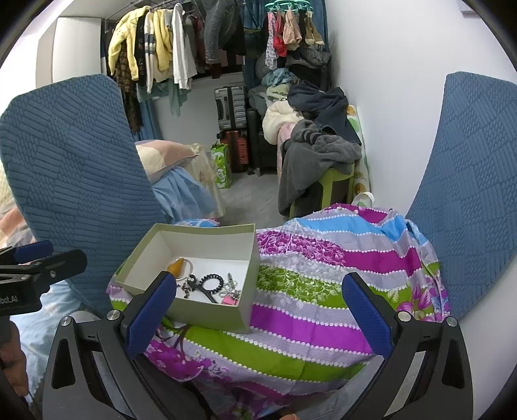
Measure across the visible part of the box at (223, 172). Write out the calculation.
Actual size ≈ 37.2 cm
Edge pixels: (219, 144), (226, 188)
Apparent size = √((226 − 219)² + (188 − 144)²) = 45 px
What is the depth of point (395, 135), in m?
0.583
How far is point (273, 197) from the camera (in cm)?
150.2
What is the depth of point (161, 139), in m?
2.309
